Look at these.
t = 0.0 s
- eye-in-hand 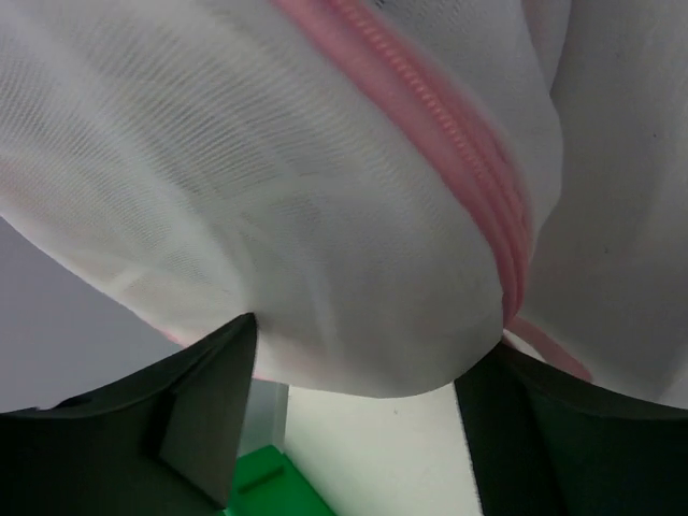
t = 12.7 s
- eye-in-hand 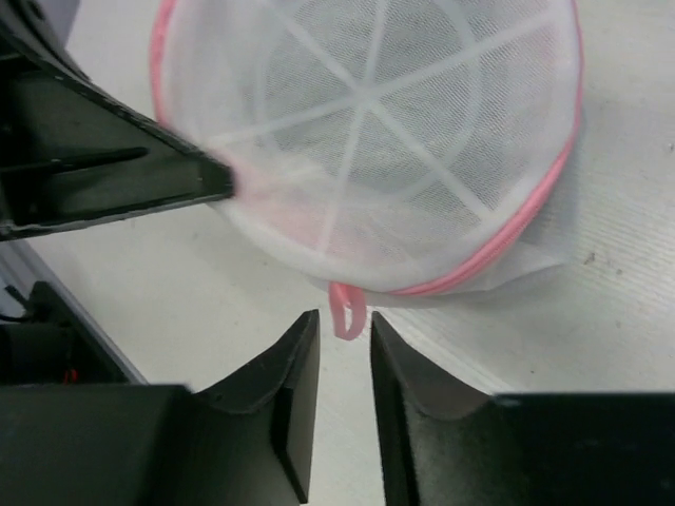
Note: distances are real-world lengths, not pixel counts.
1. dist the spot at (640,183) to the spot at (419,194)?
139mm
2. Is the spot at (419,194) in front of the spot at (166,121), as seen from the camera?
Yes
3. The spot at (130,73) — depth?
443mm
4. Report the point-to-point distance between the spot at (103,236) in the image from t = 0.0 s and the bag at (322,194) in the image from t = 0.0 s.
75mm
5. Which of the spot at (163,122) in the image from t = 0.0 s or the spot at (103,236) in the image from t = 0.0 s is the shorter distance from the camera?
The spot at (163,122) in the image from t = 0.0 s
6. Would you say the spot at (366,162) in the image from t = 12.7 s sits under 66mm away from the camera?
No
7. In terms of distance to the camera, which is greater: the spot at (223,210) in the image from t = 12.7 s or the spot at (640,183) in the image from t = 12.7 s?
The spot at (640,183) in the image from t = 12.7 s
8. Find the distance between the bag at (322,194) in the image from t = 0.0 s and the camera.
87mm
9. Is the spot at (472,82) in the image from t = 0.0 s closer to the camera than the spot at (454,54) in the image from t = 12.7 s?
Yes
